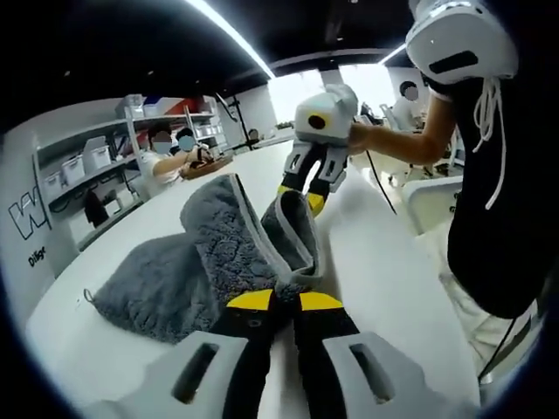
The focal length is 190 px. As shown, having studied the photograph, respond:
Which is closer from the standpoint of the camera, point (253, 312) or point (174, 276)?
point (253, 312)

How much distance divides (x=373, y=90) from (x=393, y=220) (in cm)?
542.5

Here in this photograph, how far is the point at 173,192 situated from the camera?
0.936m

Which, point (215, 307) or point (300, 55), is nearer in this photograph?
point (215, 307)

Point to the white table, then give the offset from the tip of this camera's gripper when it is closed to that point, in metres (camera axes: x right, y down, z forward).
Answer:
(384, 271), offset (0.097, 0.006, 0.022)

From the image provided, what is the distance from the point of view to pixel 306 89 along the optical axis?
417.1cm

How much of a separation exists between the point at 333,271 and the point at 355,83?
5.435 metres

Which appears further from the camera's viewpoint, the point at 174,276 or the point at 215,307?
the point at 174,276

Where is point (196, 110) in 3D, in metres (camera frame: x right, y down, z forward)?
(-2.021, -2.318, 3.529)

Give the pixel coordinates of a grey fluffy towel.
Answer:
[188,271]

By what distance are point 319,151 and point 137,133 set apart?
10.464 ft

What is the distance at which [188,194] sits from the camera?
71.4 cm

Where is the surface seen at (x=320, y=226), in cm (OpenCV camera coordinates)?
(5.2, 2.3, 24.7)

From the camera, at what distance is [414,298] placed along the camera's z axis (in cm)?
10.7

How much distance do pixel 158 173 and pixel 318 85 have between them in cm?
459.6

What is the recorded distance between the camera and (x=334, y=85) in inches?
8.01

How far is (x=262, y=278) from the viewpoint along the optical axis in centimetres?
12.6

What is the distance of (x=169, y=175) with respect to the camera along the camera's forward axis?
1.251 meters

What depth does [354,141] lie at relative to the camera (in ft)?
0.859
